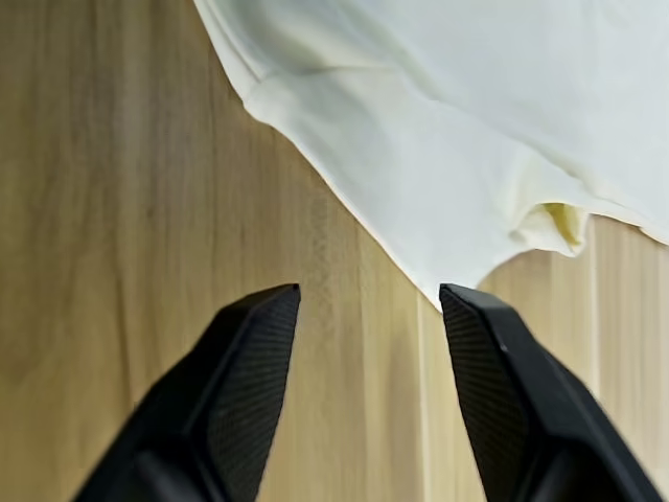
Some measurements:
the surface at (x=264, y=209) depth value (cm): 12.2
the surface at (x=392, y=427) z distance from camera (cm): 15.4
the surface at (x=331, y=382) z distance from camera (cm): 13.8
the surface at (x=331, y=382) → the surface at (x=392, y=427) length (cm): 4.3
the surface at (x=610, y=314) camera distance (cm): 24.8
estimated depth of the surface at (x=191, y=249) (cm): 11.0
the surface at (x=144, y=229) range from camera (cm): 10.4
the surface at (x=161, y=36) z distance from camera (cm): 10.3
